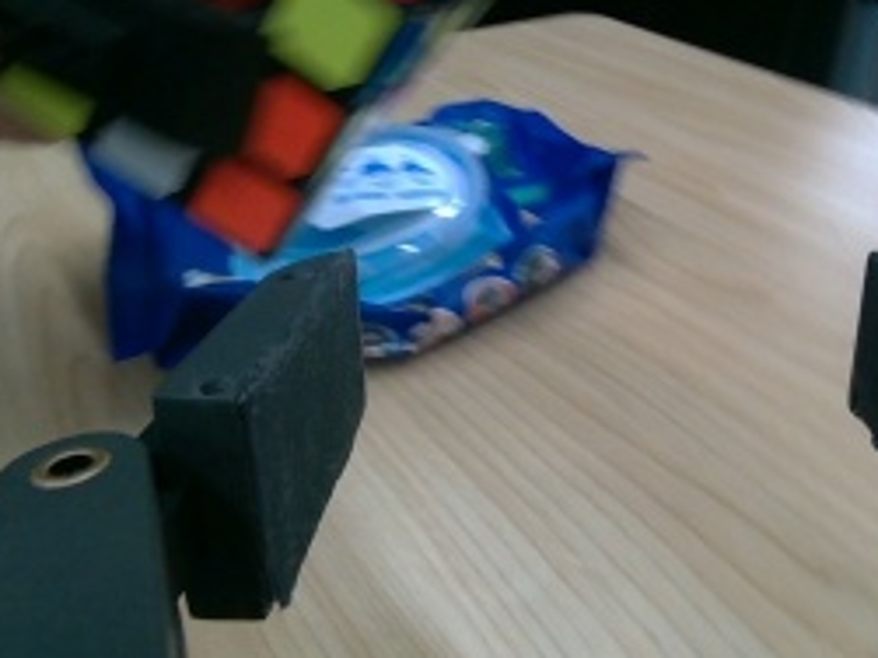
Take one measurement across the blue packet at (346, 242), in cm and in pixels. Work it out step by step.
Physical size: about 18.0 cm
Opposite edges: (106, 279), (608, 203)
Size in the image = sqrt((608 - 106)^2 + (279 - 203)^2) = 508 px
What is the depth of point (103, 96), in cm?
11.1
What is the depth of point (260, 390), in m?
0.07
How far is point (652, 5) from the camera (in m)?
1.52
